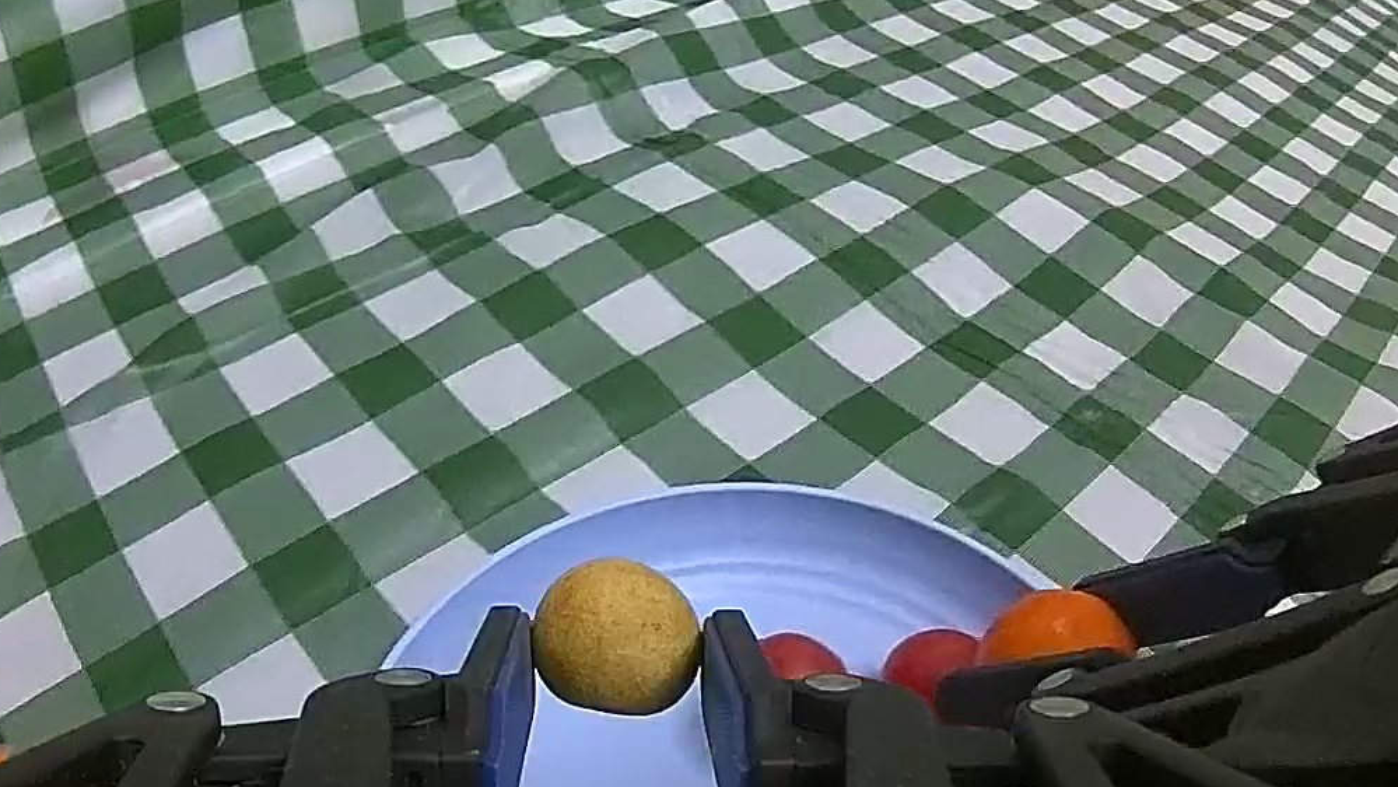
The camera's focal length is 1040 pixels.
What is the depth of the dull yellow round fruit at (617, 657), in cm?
15.4
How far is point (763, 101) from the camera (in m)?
0.53
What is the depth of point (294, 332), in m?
0.38
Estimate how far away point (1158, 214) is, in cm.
45.4
